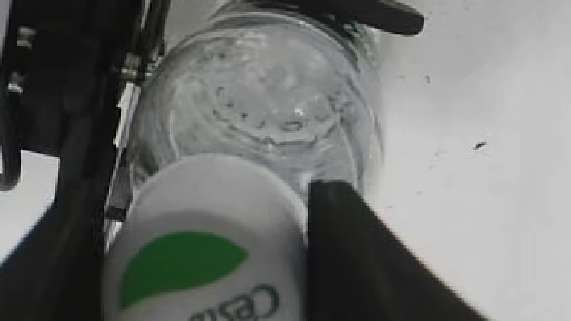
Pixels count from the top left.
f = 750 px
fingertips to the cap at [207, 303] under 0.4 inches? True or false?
false
